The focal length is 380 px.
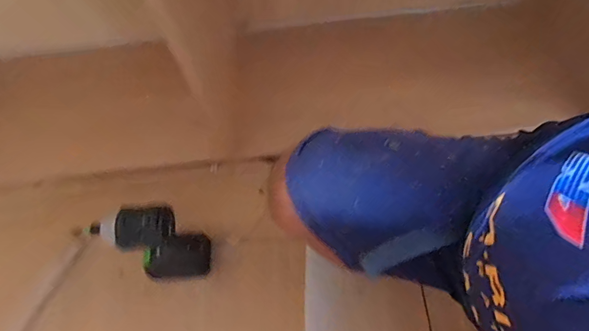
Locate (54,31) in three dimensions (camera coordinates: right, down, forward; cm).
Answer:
(-54.8, -30.8, 87.9)

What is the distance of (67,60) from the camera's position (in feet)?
2.983

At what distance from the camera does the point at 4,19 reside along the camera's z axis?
0.838m

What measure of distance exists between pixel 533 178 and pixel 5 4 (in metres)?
1.027

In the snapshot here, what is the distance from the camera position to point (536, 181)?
0.235 m

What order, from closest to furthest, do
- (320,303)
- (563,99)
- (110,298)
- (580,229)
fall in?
(580,229), (320,303), (110,298), (563,99)

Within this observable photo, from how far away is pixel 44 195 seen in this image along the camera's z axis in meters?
0.852

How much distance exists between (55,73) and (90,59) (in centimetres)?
8.3

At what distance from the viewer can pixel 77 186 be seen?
0.855 m

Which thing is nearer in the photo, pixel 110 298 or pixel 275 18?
pixel 110 298

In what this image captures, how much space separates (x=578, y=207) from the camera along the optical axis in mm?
193

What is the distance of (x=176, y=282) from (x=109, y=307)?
0.429ft

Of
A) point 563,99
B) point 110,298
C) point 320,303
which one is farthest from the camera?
point 563,99

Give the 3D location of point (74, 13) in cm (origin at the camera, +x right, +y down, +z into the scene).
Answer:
(-49.5, -34.3, 86.3)

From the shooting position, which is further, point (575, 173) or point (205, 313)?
point (205, 313)

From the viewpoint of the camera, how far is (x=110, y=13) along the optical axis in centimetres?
87.4

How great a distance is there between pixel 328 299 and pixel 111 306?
41.6 centimetres

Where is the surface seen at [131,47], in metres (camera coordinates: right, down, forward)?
(-0.395, -0.287, 0.928)

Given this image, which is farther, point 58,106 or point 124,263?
point 58,106

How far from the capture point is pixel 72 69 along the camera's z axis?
0.909 metres

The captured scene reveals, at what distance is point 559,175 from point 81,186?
89.7 cm

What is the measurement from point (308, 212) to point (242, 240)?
16.78 inches

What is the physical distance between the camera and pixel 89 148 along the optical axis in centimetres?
88.4
